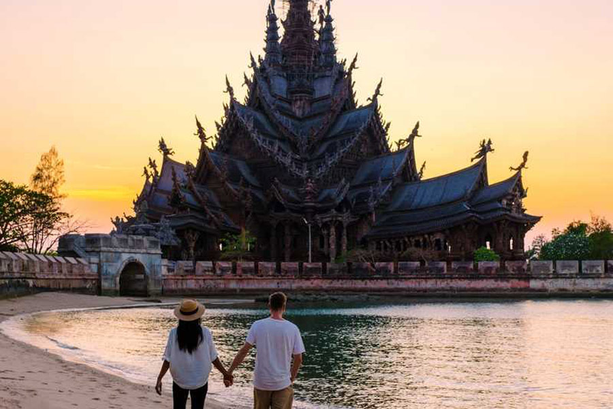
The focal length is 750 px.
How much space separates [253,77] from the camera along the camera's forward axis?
7762 cm

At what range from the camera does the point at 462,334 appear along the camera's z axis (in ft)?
80.4

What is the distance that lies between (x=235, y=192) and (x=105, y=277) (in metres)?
22.6

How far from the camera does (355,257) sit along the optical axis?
57.8 metres

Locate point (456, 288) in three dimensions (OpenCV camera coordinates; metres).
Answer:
(10.25, 5.74, 51.50)

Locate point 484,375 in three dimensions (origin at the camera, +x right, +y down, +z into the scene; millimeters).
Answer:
(3766, 3615, 15883)

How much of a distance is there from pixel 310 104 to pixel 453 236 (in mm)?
24778

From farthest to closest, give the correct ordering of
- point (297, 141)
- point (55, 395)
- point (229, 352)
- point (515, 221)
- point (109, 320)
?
point (297, 141) > point (515, 221) > point (109, 320) > point (229, 352) > point (55, 395)

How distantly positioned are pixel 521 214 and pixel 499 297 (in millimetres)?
10835

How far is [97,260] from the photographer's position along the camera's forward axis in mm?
42812

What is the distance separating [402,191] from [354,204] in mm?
4719

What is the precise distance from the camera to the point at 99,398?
10.6 meters

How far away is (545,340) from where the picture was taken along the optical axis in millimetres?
23281

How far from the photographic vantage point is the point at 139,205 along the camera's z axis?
72125 millimetres

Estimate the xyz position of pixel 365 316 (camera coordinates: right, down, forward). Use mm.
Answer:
(2598, 4956, 33125)

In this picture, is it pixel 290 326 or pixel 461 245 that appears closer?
pixel 290 326

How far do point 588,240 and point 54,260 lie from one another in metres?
58.2

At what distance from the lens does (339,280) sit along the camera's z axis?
53500 millimetres

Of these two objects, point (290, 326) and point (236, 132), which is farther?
point (236, 132)

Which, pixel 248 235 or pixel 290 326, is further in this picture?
pixel 248 235

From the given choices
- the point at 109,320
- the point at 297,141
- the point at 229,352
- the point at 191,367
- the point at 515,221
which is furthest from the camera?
the point at 297,141

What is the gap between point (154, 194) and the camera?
73750 mm

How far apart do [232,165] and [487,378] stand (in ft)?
179
